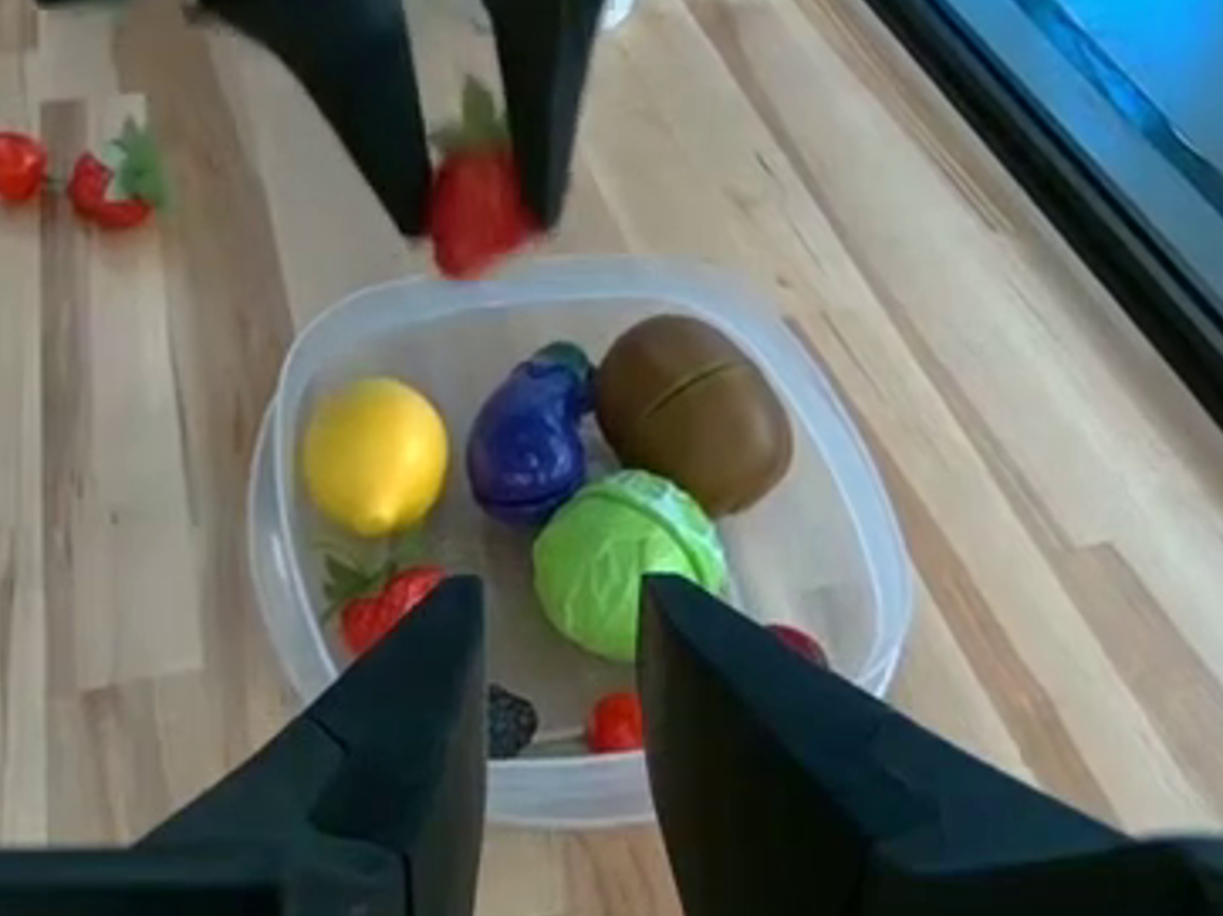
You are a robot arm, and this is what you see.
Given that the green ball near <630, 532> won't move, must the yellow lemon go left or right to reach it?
right
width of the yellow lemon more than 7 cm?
no
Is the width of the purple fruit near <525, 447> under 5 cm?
yes
